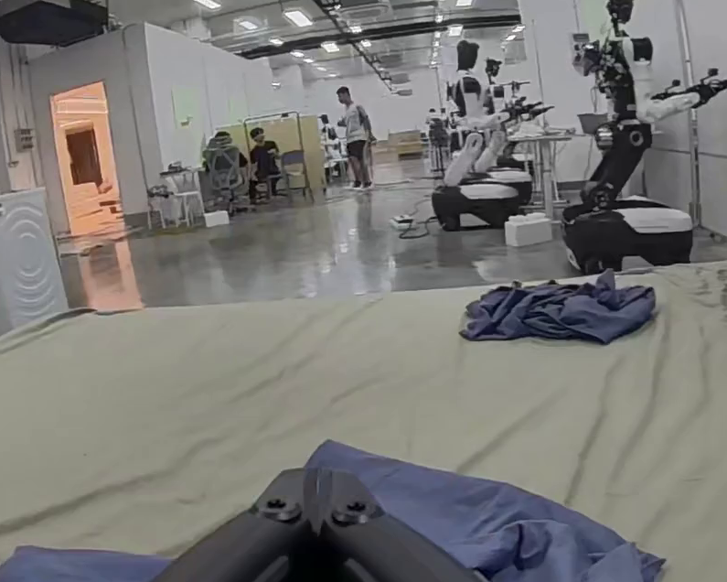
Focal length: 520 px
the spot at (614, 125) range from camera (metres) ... 2.526
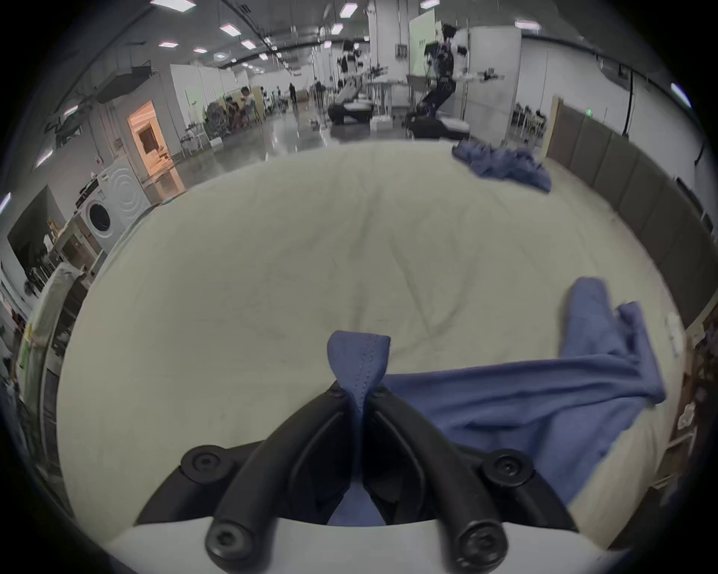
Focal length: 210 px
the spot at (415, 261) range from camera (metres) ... 0.268
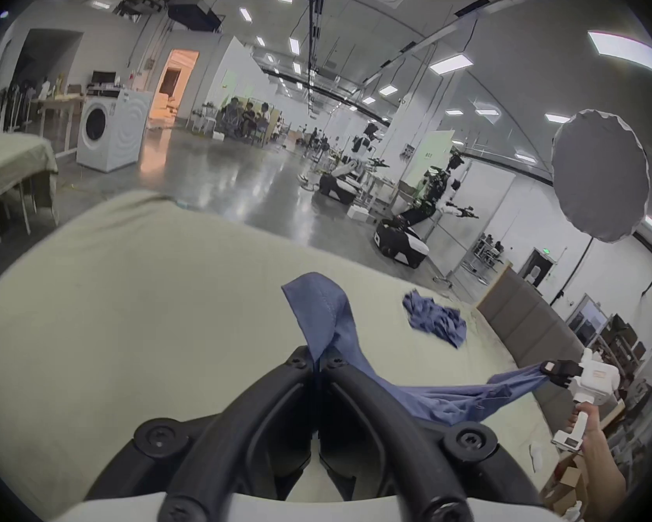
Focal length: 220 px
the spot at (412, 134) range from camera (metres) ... 5.146
